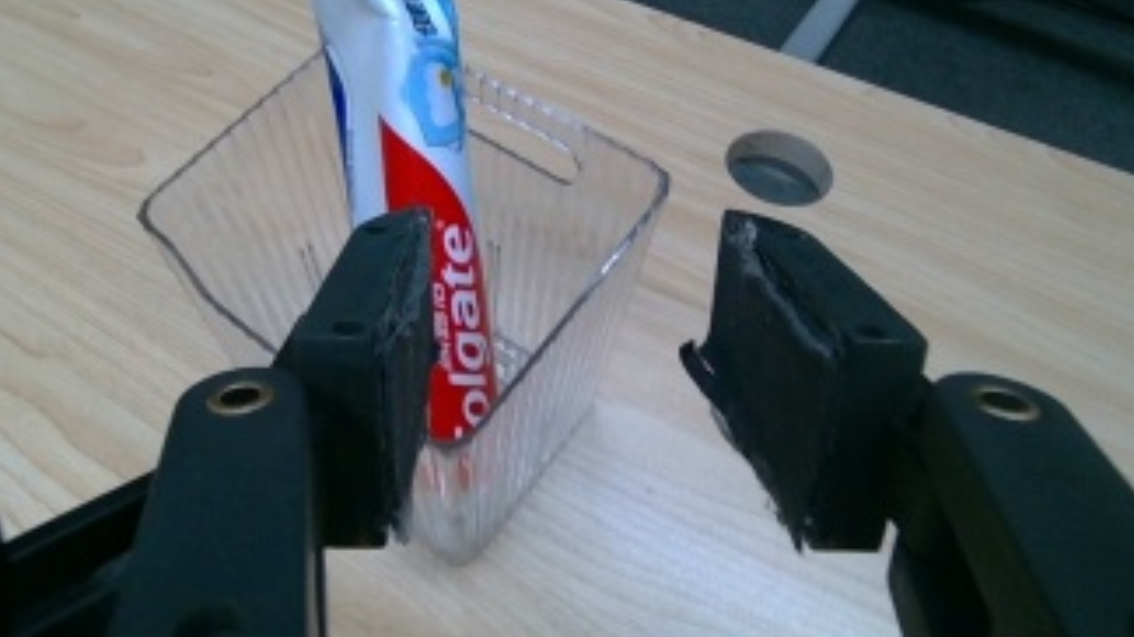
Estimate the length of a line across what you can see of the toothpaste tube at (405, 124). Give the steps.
True span ≈ 3.5 cm
Opposite edges: (342, 138), (465, 111)
Span in pixels = sqrt((465 - 342)^2 + (138 - 111)^2) = 126 px
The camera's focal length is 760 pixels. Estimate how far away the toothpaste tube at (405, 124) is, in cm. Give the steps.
Distance = focal length * true span / span in pixels = 760 * 3.5 / 126 = 21.1 cm
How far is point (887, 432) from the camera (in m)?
0.074
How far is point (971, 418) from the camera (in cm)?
6.6
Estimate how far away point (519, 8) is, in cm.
43.2
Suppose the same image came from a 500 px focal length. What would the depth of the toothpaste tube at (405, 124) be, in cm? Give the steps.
Distance = focal length * true span / span in pixels = 500 * 3.5 / 126 = 13.9 cm
